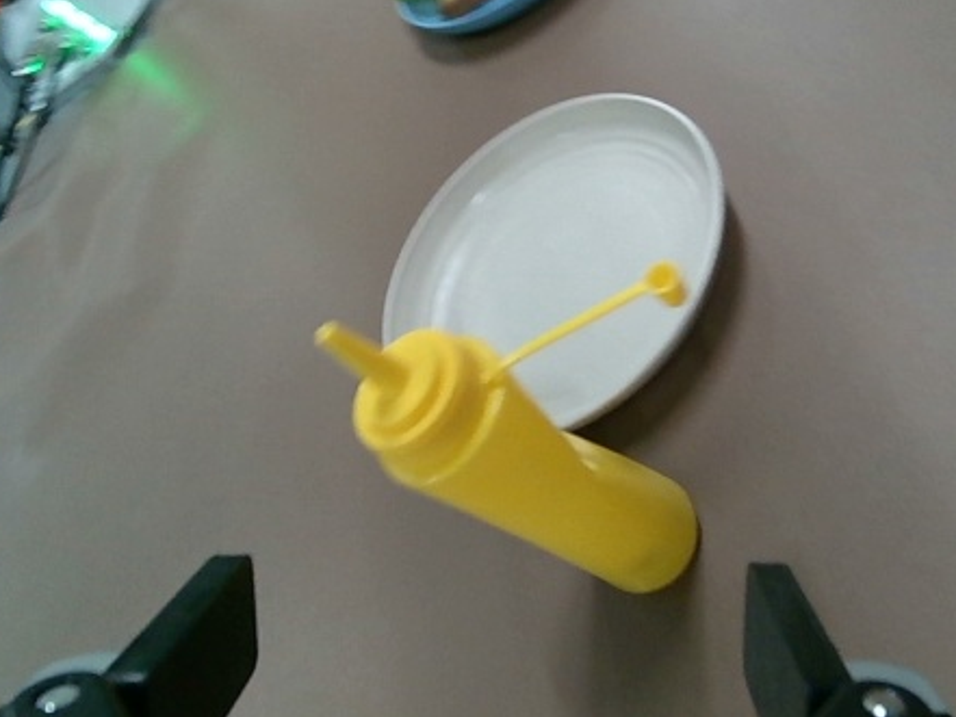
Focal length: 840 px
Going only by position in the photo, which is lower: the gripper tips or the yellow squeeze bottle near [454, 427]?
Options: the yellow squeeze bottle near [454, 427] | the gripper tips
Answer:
the gripper tips
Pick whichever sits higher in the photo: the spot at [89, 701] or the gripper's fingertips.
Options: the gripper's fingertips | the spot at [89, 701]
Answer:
the gripper's fingertips
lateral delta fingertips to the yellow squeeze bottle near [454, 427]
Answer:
left 17mm
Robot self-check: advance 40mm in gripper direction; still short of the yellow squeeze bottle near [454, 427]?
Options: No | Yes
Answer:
Yes
